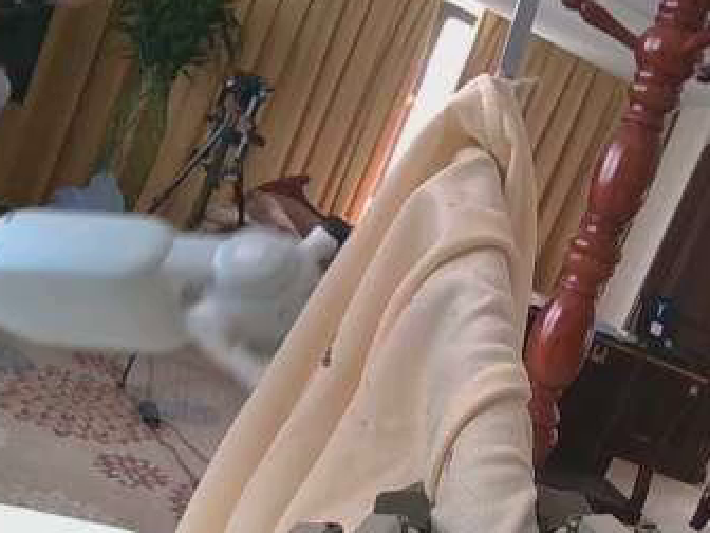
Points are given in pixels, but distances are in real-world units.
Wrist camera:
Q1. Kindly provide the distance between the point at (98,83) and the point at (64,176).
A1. About 1.8 ft.

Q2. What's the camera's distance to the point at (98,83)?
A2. About 15.3 ft.

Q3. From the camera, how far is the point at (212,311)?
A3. About 2.0 ft.

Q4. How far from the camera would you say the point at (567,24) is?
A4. About 16.1 ft.

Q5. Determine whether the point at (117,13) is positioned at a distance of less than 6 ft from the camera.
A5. No.

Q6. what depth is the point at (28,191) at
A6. About 15.2 ft.

